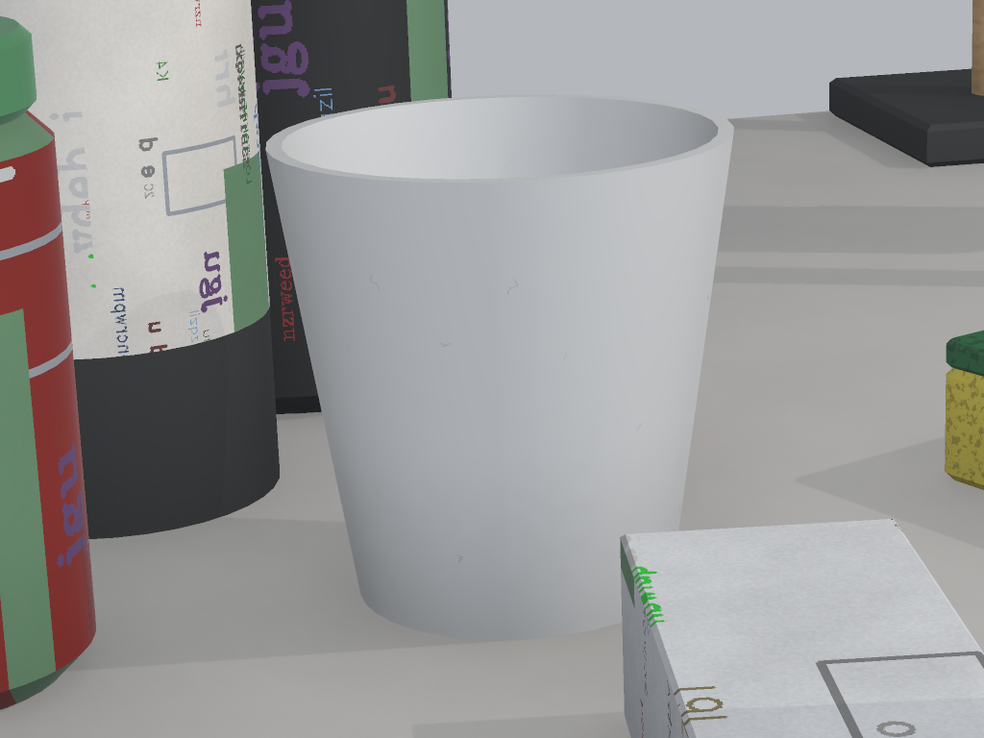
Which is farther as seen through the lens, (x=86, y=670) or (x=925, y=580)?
(x=86, y=670)

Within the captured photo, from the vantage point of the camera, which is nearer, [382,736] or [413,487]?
[382,736]

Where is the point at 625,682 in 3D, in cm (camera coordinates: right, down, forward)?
(2.3, 5.4, 43.8)

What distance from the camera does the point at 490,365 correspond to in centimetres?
45.7

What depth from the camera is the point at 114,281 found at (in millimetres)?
530

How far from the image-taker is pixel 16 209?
17.14 inches

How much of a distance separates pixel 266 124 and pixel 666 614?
0.793 ft

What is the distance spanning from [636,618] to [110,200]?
169 millimetres

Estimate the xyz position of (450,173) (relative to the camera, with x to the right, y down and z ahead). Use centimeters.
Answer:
(-0.9, -4.0, 52.6)

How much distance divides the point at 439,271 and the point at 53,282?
6.8 cm

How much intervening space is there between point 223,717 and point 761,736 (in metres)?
0.131

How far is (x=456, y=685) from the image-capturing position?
1.509 ft

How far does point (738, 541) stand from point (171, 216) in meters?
0.163

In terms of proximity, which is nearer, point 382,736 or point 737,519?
point 382,736

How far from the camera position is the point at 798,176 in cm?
88.3

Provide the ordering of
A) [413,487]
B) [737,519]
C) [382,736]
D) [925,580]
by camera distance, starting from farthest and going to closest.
[737,519]
[413,487]
[382,736]
[925,580]

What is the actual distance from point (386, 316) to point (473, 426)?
0.025 metres

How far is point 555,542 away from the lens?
1.551 ft

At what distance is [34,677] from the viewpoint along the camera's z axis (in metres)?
0.454

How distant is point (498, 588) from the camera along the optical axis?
47.6 cm

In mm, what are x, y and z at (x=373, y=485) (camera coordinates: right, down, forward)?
(-22, 22, 479)

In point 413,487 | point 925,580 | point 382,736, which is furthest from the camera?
point 413,487

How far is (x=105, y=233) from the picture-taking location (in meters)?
0.527
